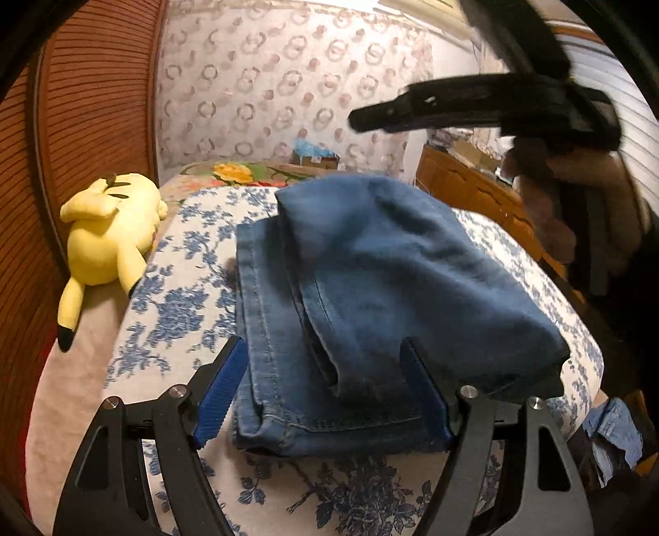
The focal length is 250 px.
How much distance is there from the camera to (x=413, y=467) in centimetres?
12.6

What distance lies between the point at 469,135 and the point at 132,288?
2.33m

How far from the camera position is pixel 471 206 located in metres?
1.52

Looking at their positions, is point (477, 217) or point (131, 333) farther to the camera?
point (477, 217)

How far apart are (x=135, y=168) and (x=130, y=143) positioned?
0.12 meters

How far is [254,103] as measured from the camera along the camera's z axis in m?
1.54

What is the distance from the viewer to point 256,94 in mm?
1497

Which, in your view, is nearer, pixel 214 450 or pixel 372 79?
pixel 214 450

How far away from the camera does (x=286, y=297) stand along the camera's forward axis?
18.5 centimetres

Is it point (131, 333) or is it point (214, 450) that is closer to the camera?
point (214, 450)

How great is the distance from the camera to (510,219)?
3.924ft

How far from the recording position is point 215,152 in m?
1.73

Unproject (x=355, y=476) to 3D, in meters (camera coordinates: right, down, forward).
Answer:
(0.020, 0.122, 0.120)

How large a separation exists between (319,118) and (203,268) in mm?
1926

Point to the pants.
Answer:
[370, 297]

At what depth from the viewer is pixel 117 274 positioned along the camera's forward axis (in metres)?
0.40

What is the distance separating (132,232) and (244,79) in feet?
5.53

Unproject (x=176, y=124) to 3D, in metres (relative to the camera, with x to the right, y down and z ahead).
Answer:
(-1.150, -1.197, 1.496)
